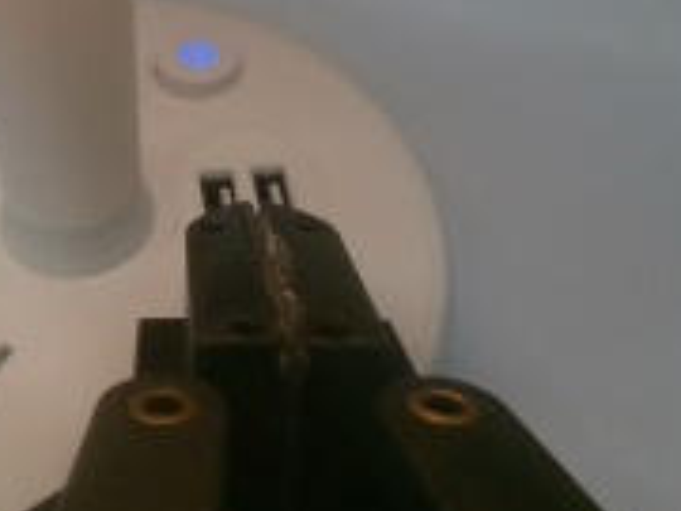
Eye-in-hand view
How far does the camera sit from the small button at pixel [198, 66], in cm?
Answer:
14.6 cm
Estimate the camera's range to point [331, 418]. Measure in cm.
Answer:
7.9 cm
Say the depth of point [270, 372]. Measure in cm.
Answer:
7.8 cm
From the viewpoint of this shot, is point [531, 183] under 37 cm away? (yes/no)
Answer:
yes
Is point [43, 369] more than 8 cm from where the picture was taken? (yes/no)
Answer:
yes
